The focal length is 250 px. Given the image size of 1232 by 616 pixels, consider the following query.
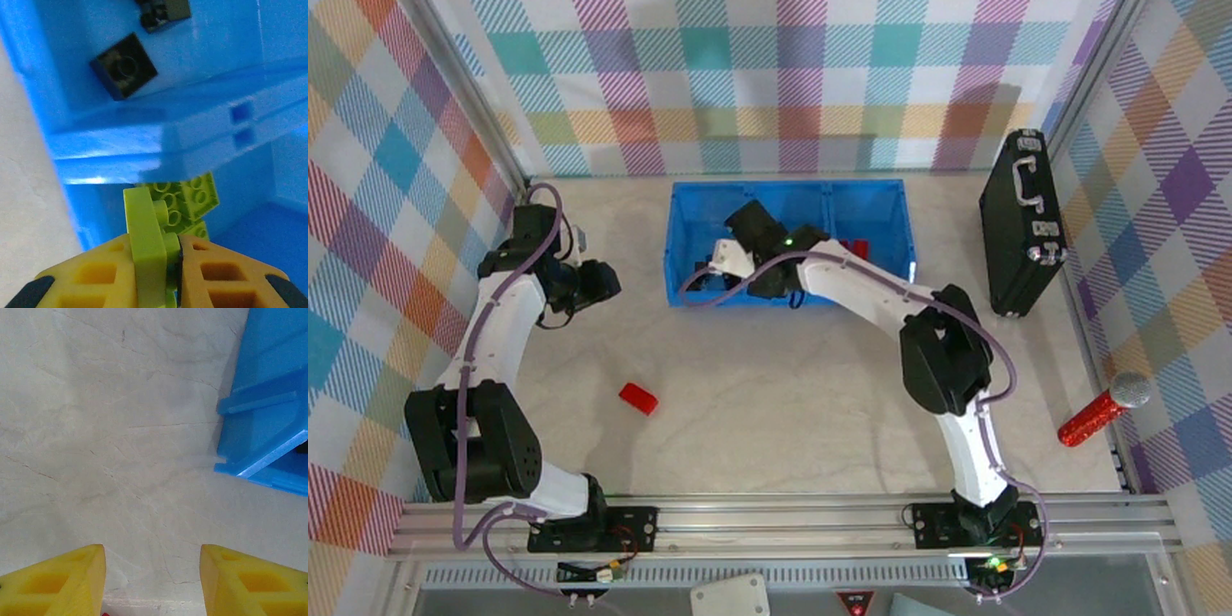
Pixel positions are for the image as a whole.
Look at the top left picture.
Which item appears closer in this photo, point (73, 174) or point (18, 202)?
point (73, 174)

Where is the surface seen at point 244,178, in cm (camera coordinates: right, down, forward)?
(9.6, 2.6, 26.7)

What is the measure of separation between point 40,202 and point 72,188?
0.208 feet

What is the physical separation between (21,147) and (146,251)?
12.7 cm

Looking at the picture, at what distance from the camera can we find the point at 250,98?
0.10 m

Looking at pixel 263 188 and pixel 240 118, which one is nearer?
pixel 240 118

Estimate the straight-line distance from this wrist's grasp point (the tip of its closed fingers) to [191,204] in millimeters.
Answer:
128

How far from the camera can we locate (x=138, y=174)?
0.321 ft

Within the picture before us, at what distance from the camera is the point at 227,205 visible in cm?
26.0

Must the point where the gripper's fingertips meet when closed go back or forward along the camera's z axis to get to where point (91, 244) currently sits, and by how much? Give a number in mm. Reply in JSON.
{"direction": "forward", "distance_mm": 46}

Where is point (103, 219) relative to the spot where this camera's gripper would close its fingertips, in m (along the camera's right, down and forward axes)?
(-0.030, 0.000, 0.045)

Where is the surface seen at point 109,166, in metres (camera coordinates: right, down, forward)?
(-0.018, 0.005, 0.104)

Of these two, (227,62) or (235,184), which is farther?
(235,184)

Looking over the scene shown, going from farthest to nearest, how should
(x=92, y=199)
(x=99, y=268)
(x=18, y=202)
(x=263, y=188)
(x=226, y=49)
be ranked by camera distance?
(x=263, y=188)
(x=226, y=49)
(x=18, y=202)
(x=92, y=199)
(x=99, y=268)

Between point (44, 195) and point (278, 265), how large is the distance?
19.2cm

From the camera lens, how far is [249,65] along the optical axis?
0.24m

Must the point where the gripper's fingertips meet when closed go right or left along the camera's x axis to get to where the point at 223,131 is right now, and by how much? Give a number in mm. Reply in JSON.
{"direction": "right", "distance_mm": 24}

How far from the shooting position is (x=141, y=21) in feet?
0.60

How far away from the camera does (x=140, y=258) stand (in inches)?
2.76

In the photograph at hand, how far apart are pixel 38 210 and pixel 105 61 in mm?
110

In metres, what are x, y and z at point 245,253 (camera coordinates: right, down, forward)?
(0.083, 0.090, 0.226)

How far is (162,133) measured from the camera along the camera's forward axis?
0.281 ft

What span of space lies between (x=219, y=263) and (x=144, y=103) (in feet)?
0.35

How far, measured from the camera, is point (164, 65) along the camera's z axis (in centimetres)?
19.8

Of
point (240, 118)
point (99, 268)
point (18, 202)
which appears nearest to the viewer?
point (99, 268)

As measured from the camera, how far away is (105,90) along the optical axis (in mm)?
177

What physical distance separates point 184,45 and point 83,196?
0.15m
